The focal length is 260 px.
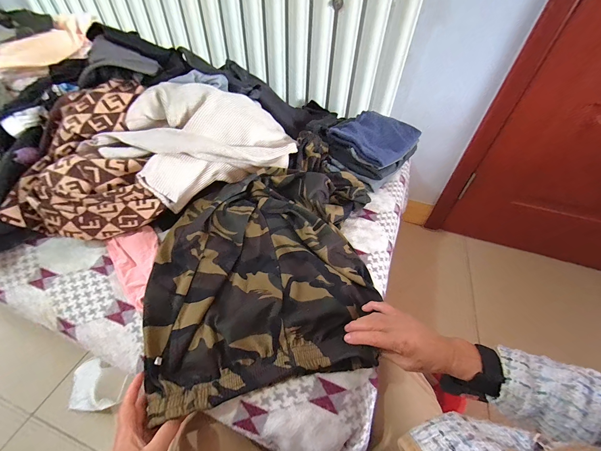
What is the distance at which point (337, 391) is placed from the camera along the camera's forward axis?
1.256 ft

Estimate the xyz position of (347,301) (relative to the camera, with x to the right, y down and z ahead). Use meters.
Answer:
(0.084, 0.135, 0.459)

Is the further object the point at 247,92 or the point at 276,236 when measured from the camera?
the point at 247,92

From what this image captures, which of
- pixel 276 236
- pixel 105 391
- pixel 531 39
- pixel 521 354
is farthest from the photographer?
pixel 531 39

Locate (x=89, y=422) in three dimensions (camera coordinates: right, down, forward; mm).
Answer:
(-577, 539, 706)

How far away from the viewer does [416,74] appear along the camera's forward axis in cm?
95.4

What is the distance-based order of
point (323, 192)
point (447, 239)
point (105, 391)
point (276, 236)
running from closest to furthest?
1. point (276, 236)
2. point (323, 192)
3. point (105, 391)
4. point (447, 239)

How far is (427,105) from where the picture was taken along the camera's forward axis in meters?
0.988

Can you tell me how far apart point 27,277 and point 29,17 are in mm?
1175

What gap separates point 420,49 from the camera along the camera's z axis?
0.900 m

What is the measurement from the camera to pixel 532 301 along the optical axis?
54.08 inches

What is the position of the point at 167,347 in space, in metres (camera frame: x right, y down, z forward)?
(-0.213, 0.196, 0.413)

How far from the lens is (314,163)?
0.670m

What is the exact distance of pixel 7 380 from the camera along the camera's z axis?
74.6cm

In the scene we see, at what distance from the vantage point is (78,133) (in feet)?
1.760

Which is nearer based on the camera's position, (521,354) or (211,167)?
(521,354)

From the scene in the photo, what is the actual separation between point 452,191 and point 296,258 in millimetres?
958

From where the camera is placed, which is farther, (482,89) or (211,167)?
(482,89)

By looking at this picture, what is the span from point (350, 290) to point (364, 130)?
51.4 centimetres

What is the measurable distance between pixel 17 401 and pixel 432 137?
63.00 inches

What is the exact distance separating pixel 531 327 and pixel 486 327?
0.208 metres

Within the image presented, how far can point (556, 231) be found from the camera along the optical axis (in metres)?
1.114

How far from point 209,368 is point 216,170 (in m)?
0.397
